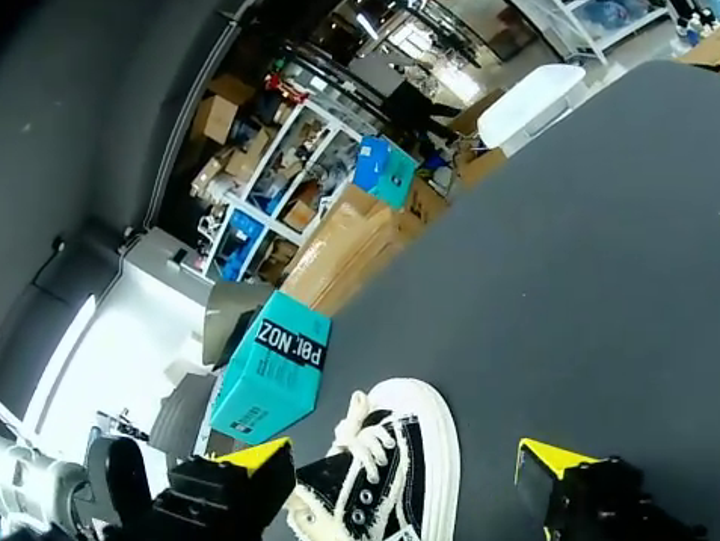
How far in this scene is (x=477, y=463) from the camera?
207mm

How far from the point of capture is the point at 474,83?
3383mm

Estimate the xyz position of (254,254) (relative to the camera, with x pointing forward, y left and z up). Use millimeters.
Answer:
(3556, 1227, 211)

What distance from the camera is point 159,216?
383.2 cm

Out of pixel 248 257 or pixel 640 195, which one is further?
pixel 248 257

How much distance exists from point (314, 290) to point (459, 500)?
3.025ft

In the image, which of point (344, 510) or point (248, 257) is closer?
point (344, 510)

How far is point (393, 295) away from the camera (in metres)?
0.519

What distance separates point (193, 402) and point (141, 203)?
2.573m

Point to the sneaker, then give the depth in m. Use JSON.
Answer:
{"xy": [381, 519], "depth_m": 0.170}

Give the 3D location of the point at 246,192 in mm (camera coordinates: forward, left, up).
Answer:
(3010, 1146, 807)

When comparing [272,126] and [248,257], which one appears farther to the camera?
[248,257]

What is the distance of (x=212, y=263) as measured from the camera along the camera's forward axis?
3.742 m

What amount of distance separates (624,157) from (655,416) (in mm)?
273

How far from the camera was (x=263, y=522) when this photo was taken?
0.069 meters

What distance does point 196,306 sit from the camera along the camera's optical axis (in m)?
3.645

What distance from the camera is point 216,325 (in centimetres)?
284.7

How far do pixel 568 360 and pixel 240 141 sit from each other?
3.308 m
